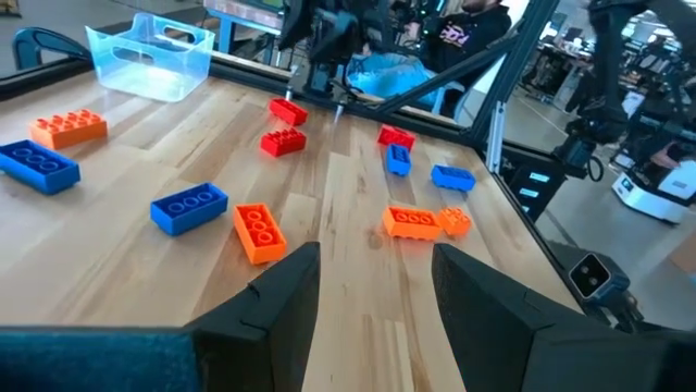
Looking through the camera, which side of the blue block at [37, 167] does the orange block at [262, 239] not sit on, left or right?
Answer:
Left
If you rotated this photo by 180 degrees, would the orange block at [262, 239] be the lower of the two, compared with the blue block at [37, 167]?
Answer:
No
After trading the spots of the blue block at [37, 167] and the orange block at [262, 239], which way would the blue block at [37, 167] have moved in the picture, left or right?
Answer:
Right
